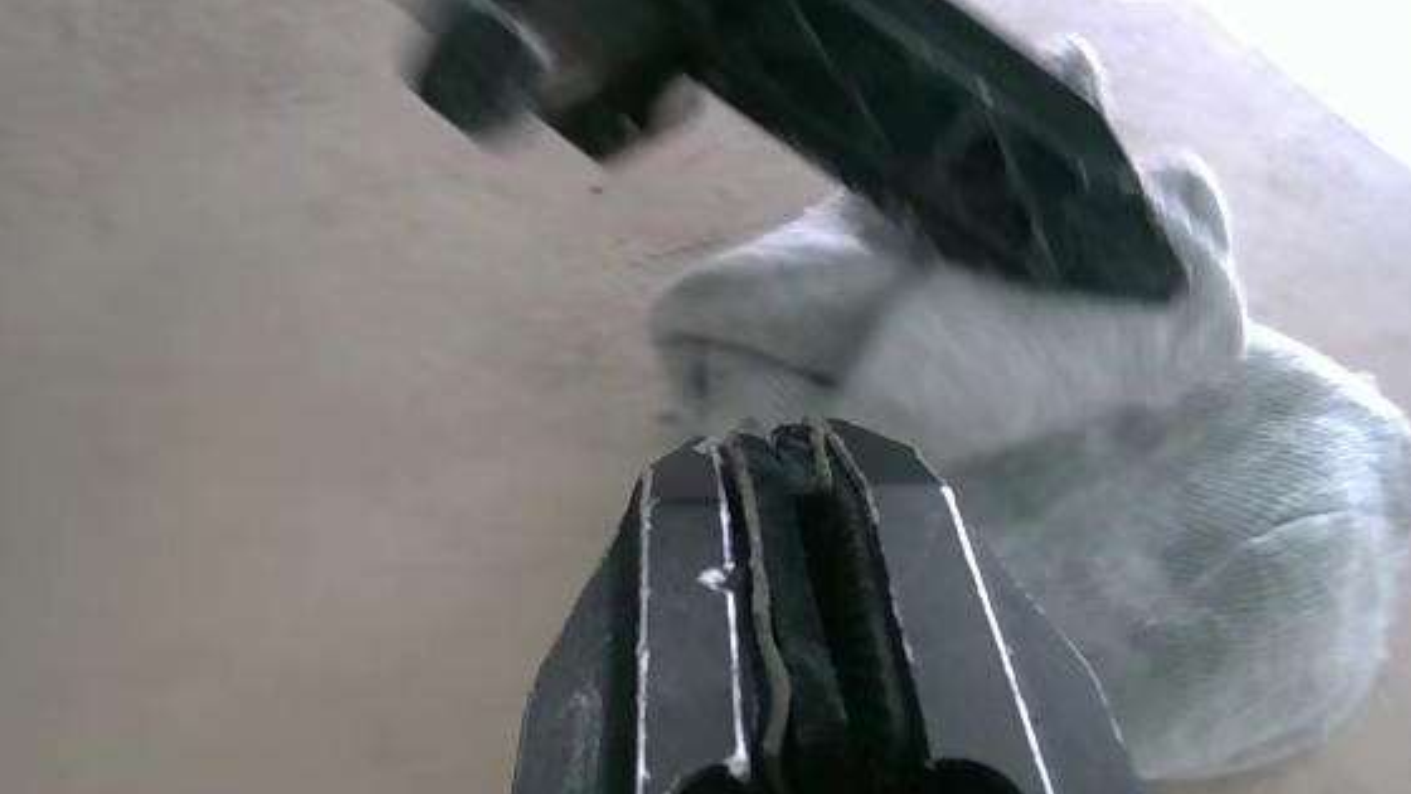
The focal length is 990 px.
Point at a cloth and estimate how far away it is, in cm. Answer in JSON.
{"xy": [1200, 492], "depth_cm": 13.6}
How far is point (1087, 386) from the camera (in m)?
0.133
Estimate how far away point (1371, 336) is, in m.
0.170
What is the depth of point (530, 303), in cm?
16.9
